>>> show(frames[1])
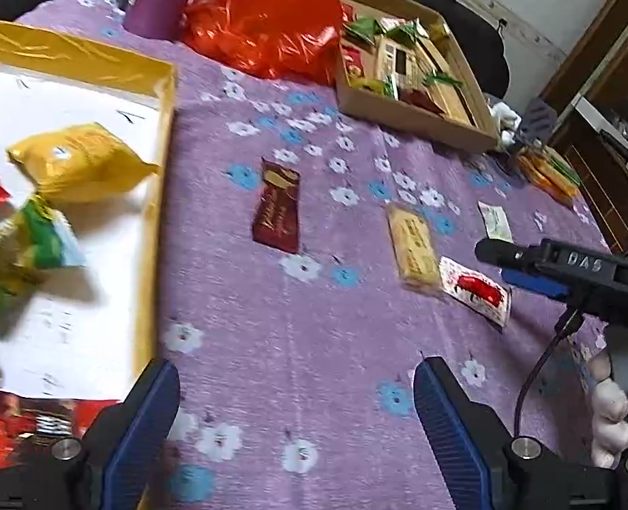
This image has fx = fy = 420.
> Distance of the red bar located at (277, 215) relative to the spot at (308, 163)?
Approximately 82 millimeters.
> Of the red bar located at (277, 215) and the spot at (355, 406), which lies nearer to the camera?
Should be the spot at (355, 406).
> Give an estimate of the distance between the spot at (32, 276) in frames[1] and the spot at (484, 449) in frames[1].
Somewhere around 189 millimeters.
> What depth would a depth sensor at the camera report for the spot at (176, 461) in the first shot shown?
Depth: 155 millimeters.
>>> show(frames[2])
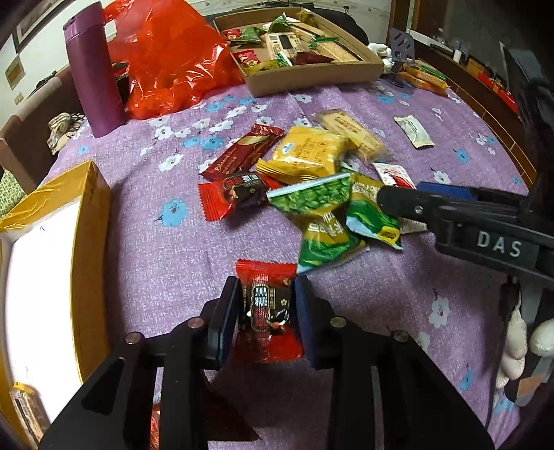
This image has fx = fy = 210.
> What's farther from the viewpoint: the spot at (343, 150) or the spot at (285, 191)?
Looks like the spot at (343, 150).
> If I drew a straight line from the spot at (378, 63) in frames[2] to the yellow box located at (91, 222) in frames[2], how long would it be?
Roughly 374 millimeters in a straight line.
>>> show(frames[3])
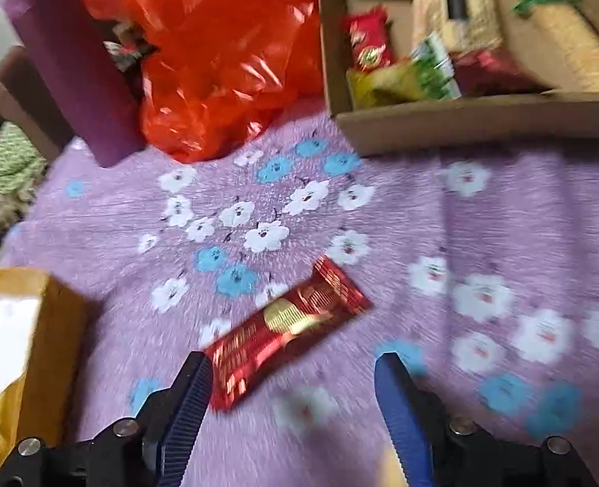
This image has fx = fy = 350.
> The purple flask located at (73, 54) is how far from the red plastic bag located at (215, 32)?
They're about 120 millimeters apart.
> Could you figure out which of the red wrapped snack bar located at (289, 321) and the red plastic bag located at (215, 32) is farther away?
The farther one is the red plastic bag.
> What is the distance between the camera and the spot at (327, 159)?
194 millimeters from the camera.
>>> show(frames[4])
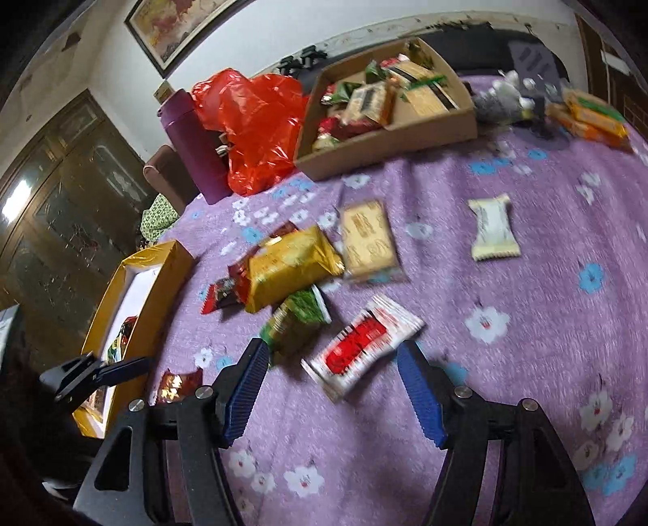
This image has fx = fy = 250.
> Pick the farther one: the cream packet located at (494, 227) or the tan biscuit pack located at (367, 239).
The tan biscuit pack, by depth.
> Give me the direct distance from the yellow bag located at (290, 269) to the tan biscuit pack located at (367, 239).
Roughly 62 millimeters.
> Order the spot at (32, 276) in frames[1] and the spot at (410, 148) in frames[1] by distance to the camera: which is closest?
Pretty sure it's the spot at (32, 276) in frames[1].
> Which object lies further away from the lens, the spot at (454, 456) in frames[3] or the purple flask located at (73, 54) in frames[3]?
Looks like the purple flask located at (73, 54) in frames[3].
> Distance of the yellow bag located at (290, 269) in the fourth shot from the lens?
The camera is 180 millimeters from the yellow bag located at (290, 269) in the fourth shot.
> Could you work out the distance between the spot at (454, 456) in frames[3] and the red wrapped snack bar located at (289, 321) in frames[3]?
It comes to 94 millimeters.
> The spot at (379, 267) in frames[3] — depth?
Close to 154 millimeters.
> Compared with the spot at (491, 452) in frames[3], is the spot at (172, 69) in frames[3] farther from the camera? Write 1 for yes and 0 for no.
1
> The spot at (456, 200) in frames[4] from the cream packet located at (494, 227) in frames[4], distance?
49 millimeters
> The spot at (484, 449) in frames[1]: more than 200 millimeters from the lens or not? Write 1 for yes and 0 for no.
0
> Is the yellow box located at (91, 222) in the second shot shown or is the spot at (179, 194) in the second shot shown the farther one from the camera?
The spot at (179, 194) in the second shot shown lies farther out.
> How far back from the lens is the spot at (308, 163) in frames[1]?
Looks like 344 millimeters.
